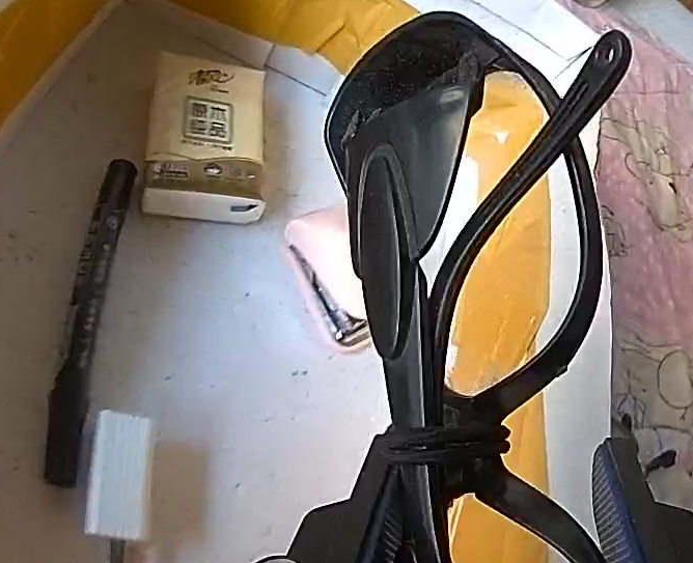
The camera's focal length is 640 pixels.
What's the camera depth reading for the black marker @ (x=85, y=311)? (in cm) A rough figure will do. Digits only. 23
what depth is the tissue pack @ (x=205, y=134) at
(in cm) A rough figure will do. Digits only. 27
distance camera the surface at (x=25, y=386)
(in cm) A rough figure will do. Digits only. 22
Compare the depth of the surface at (x=656, y=264) and the small white ribbed block @ (x=118, y=474). Which is farther? surface at (x=656, y=264)
How far into the scene is the surface at (x=483, y=12), counting from the camera? (in cm) A rough figure will do. Digits only. 26
Estimate how far from the lens the surface at (x=46, y=293) is. (in cm) A rough figure will do. Digits only. 24
Which lies at the greater depth: the surface at (x=641, y=128) or the surface at (x=38, y=349)? surface at (x=641, y=128)
